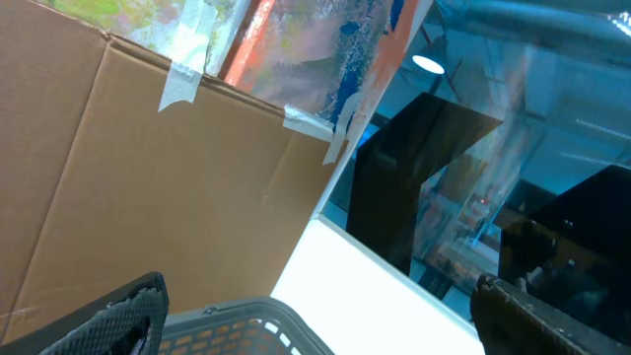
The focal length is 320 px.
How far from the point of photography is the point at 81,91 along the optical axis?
0.382 meters

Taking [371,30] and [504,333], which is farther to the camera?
[371,30]

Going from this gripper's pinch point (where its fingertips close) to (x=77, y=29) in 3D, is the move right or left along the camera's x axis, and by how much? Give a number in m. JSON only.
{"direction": "left", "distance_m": 0.268}

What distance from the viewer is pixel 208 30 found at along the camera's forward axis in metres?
0.463

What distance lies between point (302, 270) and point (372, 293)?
220mm

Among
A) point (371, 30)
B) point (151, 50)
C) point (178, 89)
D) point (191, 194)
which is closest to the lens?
point (151, 50)

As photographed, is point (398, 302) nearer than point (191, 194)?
No

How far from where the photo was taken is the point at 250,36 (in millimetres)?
522

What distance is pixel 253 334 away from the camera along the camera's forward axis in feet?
1.940

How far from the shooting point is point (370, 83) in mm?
810

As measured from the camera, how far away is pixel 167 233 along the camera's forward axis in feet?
1.873

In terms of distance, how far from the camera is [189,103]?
1.597ft

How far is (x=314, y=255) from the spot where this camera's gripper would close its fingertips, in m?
0.854

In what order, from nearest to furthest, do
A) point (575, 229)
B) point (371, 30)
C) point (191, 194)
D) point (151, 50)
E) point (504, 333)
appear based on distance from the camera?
point (504, 333), point (151, 50), point (191, 194), point (575, 229), point (371, 30)

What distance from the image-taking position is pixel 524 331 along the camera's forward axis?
0.072 meters

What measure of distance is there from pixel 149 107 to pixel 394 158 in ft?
1.941

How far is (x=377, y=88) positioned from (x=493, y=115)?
0.945 feet

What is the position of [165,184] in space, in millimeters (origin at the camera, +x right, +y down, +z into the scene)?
(-250, 10, 522)

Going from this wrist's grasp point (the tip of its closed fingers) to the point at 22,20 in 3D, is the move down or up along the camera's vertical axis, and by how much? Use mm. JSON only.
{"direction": "up", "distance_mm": 195}

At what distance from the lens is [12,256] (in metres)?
0.412

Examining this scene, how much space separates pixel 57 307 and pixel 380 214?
2.219 ft

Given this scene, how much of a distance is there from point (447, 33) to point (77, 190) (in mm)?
838

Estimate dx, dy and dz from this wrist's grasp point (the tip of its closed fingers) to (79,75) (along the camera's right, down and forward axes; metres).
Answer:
(-0.281, -0.156, 0.279)

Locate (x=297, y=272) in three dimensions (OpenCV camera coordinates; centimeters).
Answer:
(-6.0, 27.6, 94.3)

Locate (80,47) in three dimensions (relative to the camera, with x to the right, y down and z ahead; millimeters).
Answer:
(-272, -150, 363)

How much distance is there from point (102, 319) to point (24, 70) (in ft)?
1.330

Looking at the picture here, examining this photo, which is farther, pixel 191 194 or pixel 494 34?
pixel 494 34
